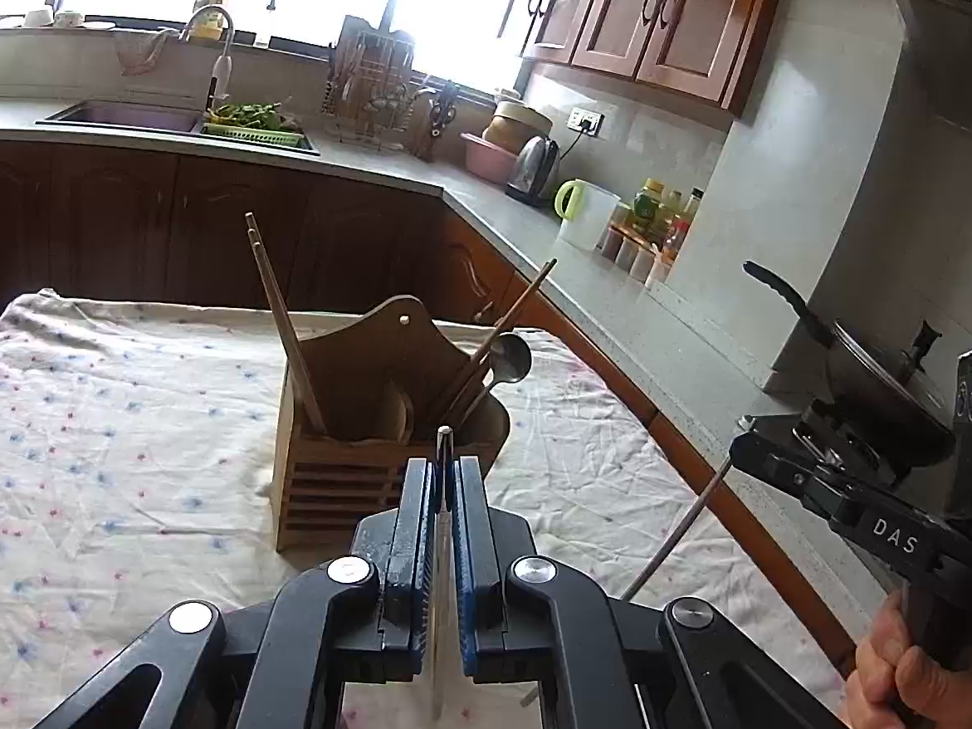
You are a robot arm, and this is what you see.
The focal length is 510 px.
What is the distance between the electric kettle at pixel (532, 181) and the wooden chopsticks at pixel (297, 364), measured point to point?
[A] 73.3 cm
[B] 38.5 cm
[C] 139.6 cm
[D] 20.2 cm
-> C
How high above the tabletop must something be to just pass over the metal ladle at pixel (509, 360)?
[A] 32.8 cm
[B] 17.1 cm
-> B
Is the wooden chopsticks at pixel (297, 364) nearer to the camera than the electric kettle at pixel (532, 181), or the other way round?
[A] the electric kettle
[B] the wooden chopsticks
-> B
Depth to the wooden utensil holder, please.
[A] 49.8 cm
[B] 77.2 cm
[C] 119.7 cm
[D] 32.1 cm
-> D
